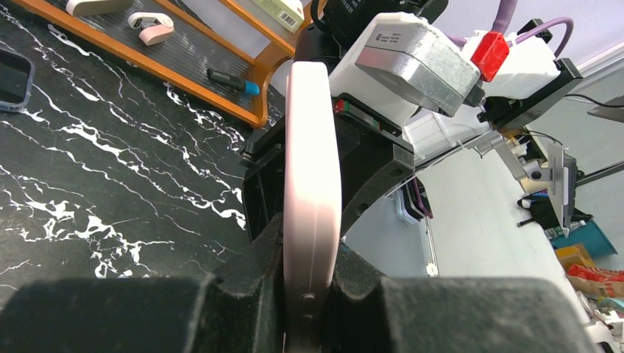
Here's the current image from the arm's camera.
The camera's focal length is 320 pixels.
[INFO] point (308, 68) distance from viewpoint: 102 millimeters
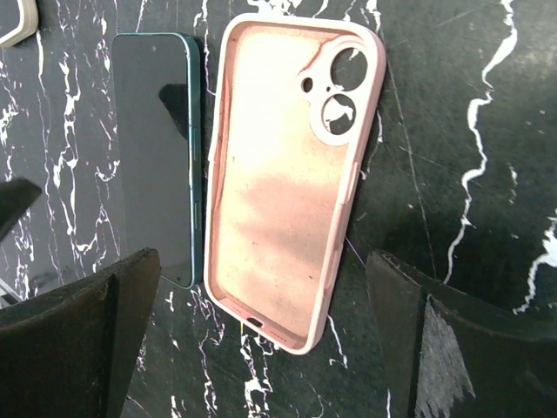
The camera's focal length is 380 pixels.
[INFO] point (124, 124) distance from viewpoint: 239 millimeters
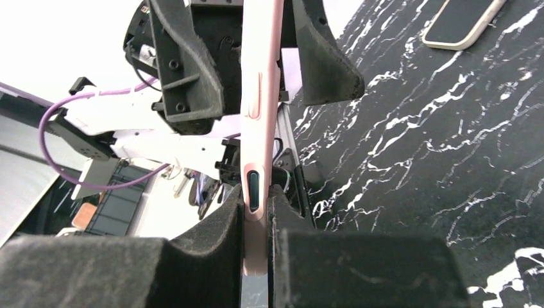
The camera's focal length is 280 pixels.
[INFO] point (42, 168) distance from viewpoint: 2769 millimeters
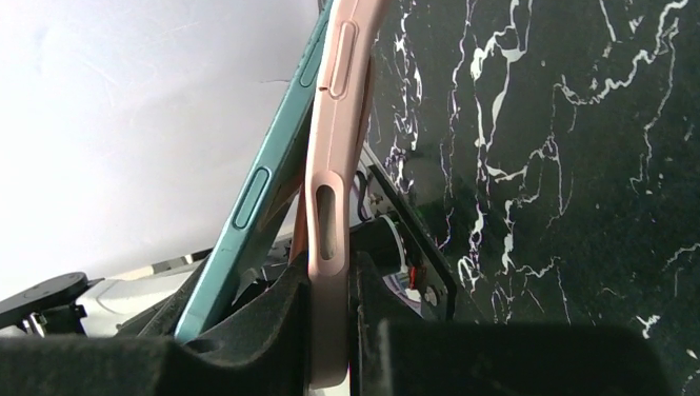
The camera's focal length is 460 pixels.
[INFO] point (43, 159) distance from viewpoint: 593 millimeters
